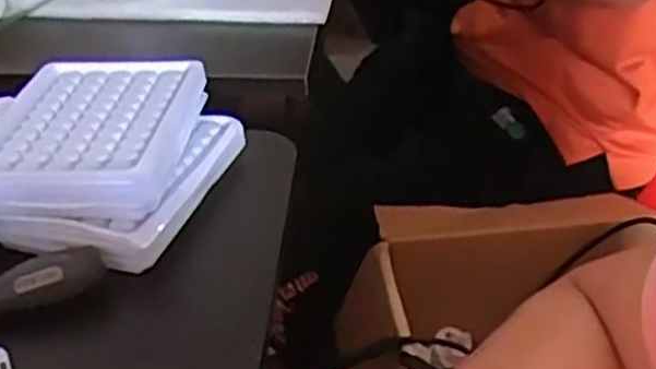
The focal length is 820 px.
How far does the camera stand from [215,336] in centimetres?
38.7

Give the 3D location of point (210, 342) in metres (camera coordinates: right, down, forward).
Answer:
(-0.055, 0.074, 0.384)

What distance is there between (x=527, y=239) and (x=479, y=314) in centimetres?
8.8

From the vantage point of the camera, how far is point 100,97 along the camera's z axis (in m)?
0.480

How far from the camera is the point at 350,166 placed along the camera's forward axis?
108.8 centimetres

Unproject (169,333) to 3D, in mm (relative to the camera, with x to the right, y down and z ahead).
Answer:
(-76, 72, 396)

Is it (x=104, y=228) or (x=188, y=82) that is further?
(x=188, y=82)

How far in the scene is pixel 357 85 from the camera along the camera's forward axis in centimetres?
128.7

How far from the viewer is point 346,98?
4.305ft

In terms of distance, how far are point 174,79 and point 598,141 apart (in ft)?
1.636

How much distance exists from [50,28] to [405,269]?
1.182ft

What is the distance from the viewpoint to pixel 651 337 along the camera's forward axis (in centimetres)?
26.7

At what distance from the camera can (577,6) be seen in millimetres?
727

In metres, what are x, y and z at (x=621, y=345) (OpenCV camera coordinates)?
(0.105, 0.057, 0.284)

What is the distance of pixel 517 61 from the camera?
2.842 ft

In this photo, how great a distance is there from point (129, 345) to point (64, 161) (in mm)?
101

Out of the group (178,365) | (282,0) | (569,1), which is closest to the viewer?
(178,365)

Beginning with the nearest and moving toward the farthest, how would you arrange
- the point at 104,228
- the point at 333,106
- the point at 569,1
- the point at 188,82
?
the point at 104,228, the point at 188,82, the point at 569,1, the point at 333,106

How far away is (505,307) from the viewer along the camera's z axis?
0.741m

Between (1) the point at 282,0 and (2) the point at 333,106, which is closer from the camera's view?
(1) the point at 282,0

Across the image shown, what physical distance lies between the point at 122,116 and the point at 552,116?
49.0cm

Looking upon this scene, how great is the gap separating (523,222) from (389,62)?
556mm

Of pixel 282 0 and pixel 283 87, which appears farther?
pixel 282 0
